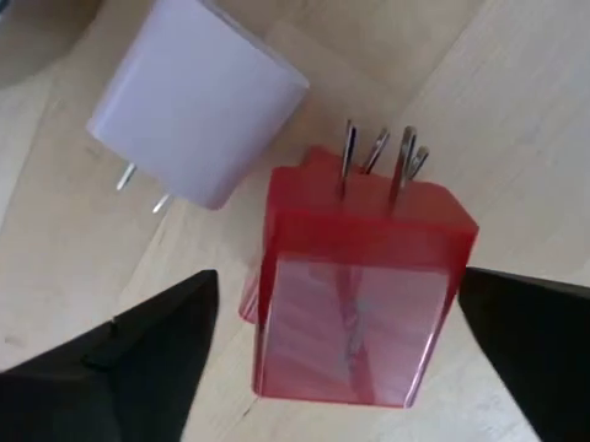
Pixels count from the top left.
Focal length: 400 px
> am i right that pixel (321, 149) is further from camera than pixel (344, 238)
Yes
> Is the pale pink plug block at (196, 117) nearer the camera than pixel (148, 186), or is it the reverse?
The pale pink plug block at (196, 117)
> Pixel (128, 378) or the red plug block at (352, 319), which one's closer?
Pixel (128, 378)
